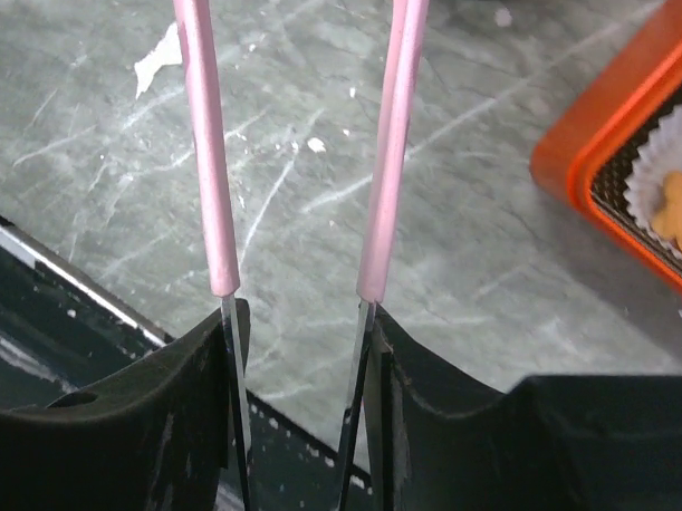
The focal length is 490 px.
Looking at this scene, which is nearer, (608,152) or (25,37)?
(608,152)

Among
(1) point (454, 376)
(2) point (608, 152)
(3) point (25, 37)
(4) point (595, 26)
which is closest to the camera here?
(1) point (454, 376)

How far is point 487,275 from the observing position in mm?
237

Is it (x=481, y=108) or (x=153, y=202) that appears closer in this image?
(x=481, y=108)

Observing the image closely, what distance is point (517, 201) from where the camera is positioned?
0.737 feet

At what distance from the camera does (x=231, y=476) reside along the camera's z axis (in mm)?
289

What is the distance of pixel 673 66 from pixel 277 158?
156 mm

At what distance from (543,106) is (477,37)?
1.62 inches

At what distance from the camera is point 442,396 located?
0.254 ft

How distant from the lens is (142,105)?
0.750 feet

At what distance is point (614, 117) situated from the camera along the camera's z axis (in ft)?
0.54

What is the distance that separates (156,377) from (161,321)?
0.19 meters

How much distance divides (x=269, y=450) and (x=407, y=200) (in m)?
0.17

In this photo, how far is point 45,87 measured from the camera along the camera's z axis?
0.757 ft

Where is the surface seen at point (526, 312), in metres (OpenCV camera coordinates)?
(0.091, 0.028, 0.241)

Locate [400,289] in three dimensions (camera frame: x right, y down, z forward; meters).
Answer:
(0.029, 0.017, 0.244)

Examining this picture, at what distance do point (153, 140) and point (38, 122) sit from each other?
6.2 cm

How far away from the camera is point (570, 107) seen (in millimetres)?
208

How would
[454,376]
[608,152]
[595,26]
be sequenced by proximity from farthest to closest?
[595,26]
[608,152]
[454,376]

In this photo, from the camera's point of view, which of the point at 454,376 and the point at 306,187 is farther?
the point at 306,187

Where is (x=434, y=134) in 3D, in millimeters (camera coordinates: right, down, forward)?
(42, -54, 219)

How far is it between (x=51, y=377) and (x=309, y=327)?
0.526 ft

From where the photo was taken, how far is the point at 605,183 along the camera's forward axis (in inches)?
7.63
